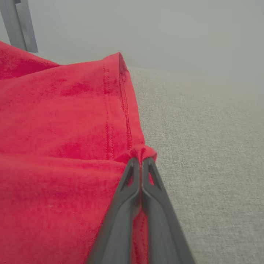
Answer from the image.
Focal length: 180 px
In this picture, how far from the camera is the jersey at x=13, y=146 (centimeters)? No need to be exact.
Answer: 13 centimeters.
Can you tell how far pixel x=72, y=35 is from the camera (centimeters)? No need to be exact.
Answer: 54 centimeters.
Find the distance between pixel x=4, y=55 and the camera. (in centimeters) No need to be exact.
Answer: 20 centimeters.
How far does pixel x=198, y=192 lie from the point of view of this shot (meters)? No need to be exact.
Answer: 0.13 meters.
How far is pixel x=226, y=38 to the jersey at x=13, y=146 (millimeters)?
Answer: 597 millimeters.
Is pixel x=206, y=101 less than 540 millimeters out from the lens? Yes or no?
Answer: Yes.
